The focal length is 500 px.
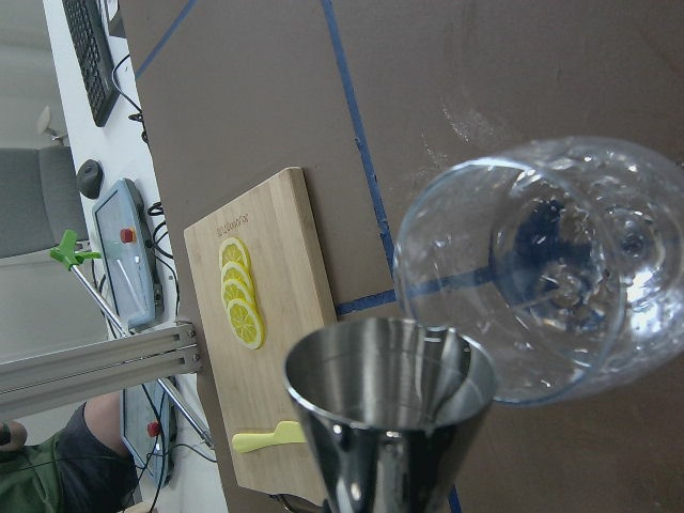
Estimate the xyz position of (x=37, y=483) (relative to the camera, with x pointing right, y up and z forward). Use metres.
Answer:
(-0.842, -0.620, 1.365)

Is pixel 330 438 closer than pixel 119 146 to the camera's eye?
Yes

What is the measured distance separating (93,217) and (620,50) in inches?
45.41

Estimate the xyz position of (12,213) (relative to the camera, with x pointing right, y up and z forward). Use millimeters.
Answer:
(-1312, 183, 1967)

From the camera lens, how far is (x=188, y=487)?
3.321 feet

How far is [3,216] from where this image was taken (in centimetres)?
194.8

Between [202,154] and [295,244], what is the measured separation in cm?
22.2

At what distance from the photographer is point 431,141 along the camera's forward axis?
1.202ft

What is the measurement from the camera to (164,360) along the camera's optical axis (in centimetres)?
63.9

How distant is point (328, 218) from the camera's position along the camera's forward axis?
1.505ft

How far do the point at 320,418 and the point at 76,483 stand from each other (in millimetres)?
1487

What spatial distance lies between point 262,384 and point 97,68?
887mm

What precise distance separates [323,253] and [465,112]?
190mm

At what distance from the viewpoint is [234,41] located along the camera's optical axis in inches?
21.06

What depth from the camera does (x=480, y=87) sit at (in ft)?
1.092

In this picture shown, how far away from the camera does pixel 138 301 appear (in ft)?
3.357

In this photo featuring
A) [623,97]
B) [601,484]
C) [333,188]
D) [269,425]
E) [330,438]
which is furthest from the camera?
[269,425]

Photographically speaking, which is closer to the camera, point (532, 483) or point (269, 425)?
point (532, 483)

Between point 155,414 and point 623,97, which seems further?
point 155,414

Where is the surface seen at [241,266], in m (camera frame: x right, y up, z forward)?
(-0.109, -0.008, 0.534)

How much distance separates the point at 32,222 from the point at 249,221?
188.1 cm

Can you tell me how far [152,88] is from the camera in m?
0.695

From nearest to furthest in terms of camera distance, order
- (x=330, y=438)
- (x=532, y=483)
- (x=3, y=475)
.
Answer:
(x=330, y=438) → (x=532, y=483) → (x=3, y=475)
